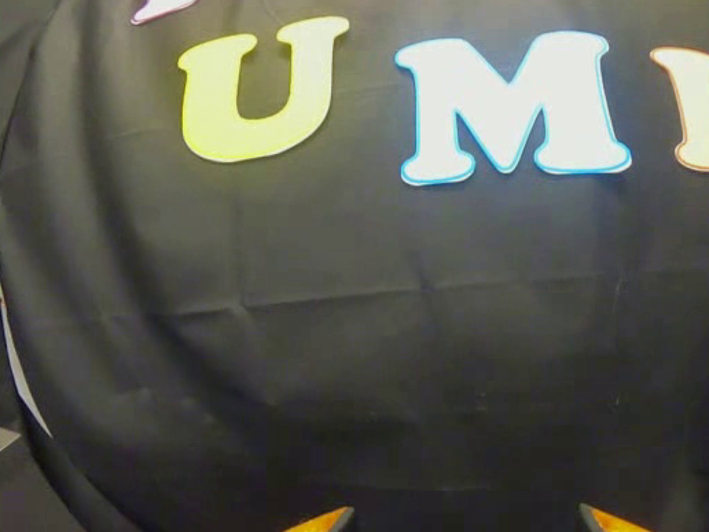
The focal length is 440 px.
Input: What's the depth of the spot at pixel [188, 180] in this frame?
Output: Roughly 732 mm.
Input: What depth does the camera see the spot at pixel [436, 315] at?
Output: Roughly 663 mm.
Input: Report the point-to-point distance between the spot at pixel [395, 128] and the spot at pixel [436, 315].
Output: Roughly 345 mm.
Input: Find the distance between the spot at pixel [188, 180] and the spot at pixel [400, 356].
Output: Roughly 505 mm.
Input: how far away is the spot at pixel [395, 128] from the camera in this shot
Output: Roughly 675 mm.
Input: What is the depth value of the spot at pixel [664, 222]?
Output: Roughly 582 mm.
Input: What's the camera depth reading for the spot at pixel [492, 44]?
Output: Roughly 628 mm.
